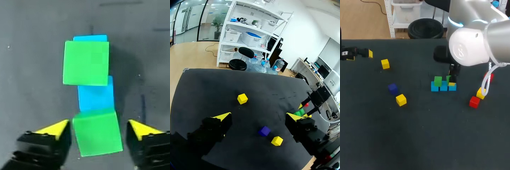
point (131, 12) vs point (5, 80) nearer = point (131, 12)
estimated 3D distance, point (5, 80) to the blue cubes at (95, 95) (m) = 0.12
distance between point (12, 140) and point (131, 12) (m) = 0.22
